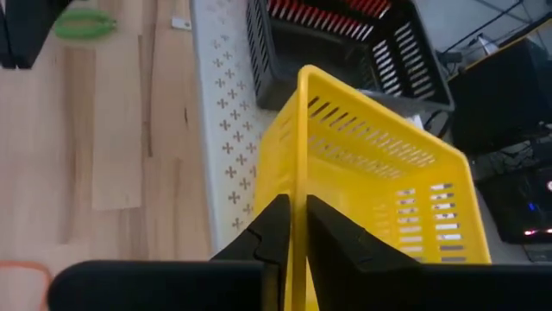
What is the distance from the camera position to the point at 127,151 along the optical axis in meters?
0.280

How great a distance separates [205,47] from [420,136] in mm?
155

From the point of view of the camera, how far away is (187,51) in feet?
1.149

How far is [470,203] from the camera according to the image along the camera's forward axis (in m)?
0.177

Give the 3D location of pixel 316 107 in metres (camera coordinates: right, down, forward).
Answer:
(0.024, -0.027, 0.153)

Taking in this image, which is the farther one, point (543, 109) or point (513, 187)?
point (513, 187)

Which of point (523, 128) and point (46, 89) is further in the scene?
point (523, 128)

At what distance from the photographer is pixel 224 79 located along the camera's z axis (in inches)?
7.58

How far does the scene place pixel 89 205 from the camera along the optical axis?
25.0 cm

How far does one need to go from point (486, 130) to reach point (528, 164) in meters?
0.436

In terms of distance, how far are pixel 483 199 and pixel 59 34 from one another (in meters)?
2.573

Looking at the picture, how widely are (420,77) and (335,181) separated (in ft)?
0.401

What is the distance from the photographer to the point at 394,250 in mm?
63

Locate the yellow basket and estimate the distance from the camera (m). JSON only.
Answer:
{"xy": [379, 173], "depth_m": 0.211}

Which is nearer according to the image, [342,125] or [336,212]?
[336,212]

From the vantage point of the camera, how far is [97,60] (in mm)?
297

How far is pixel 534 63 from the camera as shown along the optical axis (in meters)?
1.729

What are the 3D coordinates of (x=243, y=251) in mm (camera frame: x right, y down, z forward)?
(-7, 21, 63)
